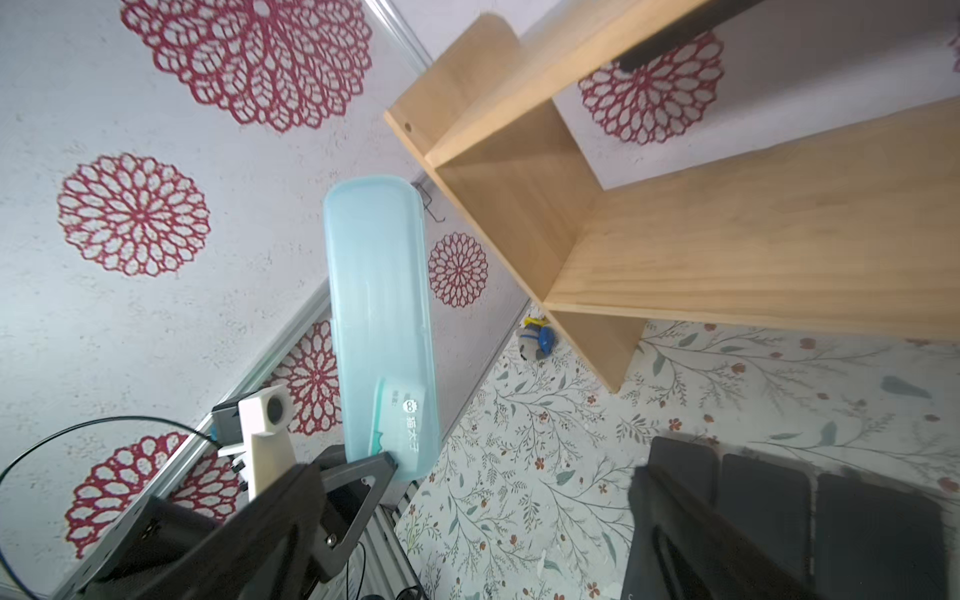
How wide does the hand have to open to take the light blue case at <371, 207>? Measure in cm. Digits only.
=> 7.7
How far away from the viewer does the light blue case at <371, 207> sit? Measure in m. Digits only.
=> 0.252
